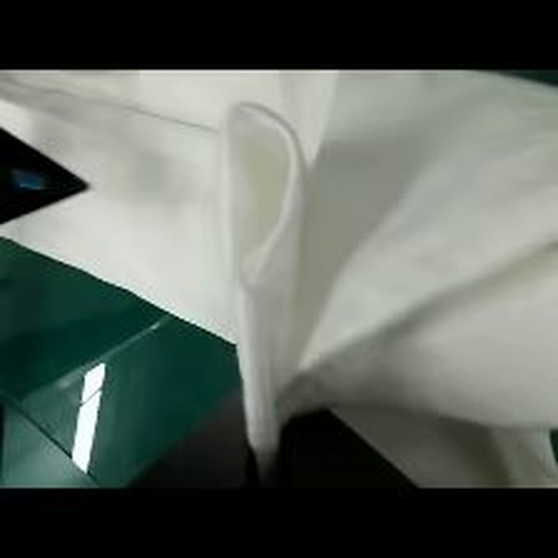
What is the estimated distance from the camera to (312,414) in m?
0.136
